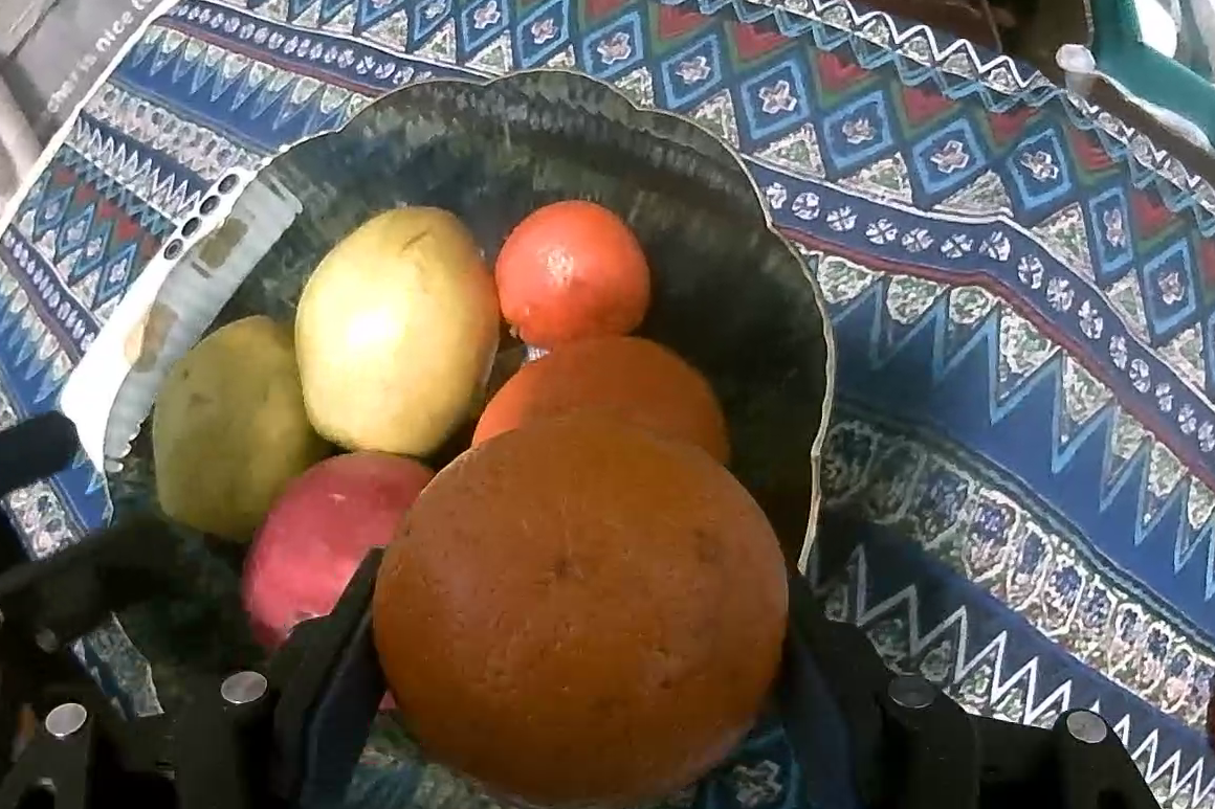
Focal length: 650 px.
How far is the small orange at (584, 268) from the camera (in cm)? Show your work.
Real size ≈ 4.4 cm
Endpoints: (496, 285), (645, 257)
Size in the image = √((645 − 496)² + (285 − 257)²) = 152 px
Distance from the camera = focal length × real size ÷ size in the image = 650 × 4.4 ÷ 152 = 18.8 cm
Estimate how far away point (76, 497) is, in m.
0.238
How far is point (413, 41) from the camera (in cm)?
27.9
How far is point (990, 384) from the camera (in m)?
0.154
